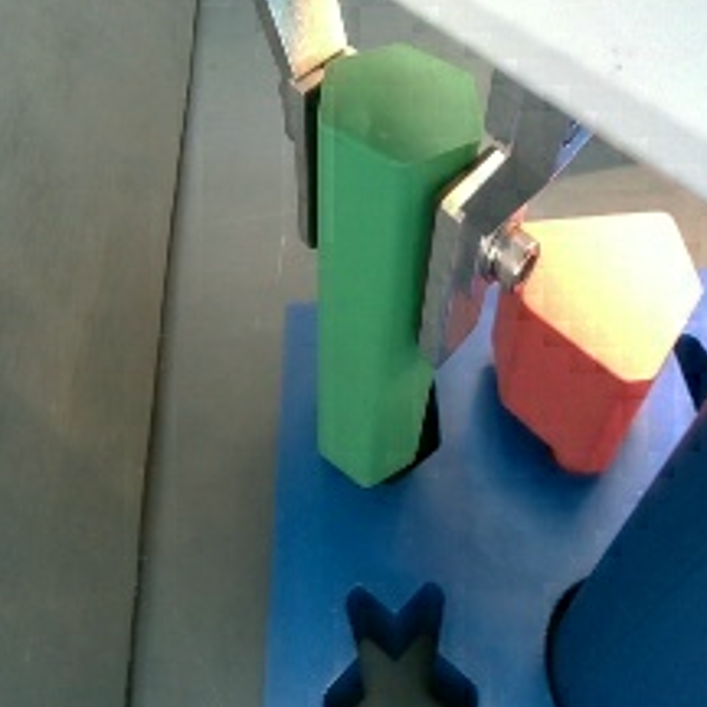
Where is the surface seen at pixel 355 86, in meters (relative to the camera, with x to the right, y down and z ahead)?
(0.000, -0.051, 0.133)

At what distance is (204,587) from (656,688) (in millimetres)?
178

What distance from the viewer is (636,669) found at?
0.107 metres

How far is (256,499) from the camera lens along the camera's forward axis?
0.792 ft

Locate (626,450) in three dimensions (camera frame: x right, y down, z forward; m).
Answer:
(0.100, 0.026, 0.186)

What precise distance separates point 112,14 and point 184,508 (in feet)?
0.895

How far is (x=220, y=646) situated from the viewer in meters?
0.212

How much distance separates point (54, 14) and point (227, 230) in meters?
0.142

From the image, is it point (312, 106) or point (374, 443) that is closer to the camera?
point (312, 106)

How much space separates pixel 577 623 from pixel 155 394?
0.219 metres

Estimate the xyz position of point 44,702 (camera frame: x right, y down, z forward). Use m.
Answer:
(-0.110, 0.093, 0.176)

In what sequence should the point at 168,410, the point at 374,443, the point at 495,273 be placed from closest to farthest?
the point at 495,273 → the point at 374,443 → the point at 168,410

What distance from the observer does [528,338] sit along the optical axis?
0.160m

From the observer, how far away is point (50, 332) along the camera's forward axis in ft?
0.767

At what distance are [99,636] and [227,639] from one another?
50 mm

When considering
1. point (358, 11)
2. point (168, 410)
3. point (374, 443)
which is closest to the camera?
point (374, 443)

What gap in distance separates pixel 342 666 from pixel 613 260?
0.128 m

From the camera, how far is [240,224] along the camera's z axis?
0.329m

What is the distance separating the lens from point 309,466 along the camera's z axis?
0.192m

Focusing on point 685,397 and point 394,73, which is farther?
point 685,397

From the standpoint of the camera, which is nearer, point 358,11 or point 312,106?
point 312,106

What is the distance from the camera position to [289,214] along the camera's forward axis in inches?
13.02

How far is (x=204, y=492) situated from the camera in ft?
0.803
